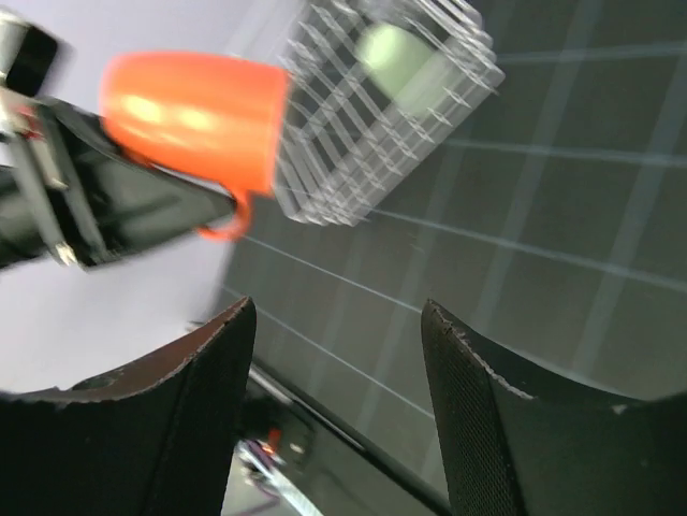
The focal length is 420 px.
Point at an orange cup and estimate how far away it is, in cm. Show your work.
Location: (200, 109)
Edges: (106, 129), (276, 157)
Span in the image = √((276 − 106)² + (157 − 129)²) = 172 px
Actual span ≈ 10.2 cm
Depth = focal length × actual span / span in the image = 420 × 10.2 / 172 = 24.9 cm
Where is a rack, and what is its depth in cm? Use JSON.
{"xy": [365, 151], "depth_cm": 63.4}
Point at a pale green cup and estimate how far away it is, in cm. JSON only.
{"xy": [392, 54], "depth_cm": 47.6}
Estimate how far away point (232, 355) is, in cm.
12.0
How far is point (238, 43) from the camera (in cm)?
78.4
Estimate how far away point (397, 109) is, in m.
0.61
